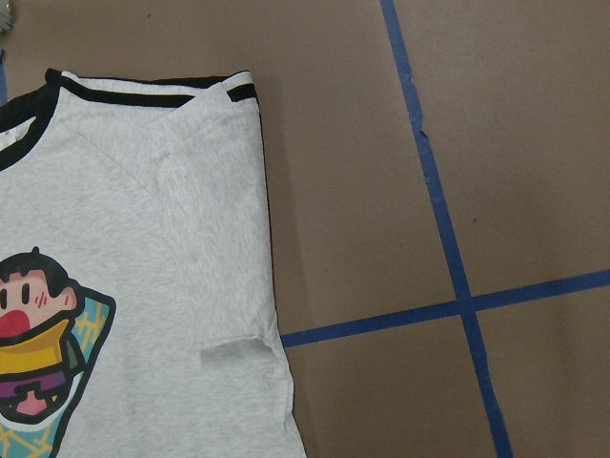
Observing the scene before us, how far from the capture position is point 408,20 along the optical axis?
0.35 m

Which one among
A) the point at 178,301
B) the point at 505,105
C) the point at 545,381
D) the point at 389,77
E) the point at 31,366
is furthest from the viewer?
the point at 31,366

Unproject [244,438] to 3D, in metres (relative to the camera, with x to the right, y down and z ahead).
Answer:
(-0.048, 0.162, 0.339)

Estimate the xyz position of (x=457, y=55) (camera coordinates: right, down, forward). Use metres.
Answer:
(0.115, -0.130, 0.335)

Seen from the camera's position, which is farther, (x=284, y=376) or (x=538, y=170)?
(x=284, y=376)

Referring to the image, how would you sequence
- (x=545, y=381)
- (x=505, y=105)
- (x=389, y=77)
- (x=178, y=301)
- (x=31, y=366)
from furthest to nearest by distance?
1. (x=31, y=366)
2. (x=178, y=301)
3. (x=389, y=77)
4. (x=505, y=105)
5. (x=545, y=381)

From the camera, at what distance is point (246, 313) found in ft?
1.07

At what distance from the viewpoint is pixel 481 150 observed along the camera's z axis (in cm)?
32.0

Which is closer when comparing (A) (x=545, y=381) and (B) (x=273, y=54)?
(A) (x=545, y=381)

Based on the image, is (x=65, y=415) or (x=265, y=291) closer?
(x=265, y=291)

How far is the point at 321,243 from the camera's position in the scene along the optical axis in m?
0.34

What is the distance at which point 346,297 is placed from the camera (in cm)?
33.3

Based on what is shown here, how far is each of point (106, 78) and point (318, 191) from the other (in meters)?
0.24

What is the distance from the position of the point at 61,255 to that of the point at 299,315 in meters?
0.24

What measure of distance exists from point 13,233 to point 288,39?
32.2cm

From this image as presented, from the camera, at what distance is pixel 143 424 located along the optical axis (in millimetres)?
365

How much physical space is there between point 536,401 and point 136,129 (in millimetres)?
388

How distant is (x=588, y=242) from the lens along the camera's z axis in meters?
0.29

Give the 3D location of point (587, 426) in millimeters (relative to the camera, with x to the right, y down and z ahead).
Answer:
(179, 126, 278)

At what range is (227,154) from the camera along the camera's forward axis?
361 mm

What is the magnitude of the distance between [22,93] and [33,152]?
71mm

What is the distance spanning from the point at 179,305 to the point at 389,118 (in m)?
0.23

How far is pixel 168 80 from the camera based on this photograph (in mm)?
407
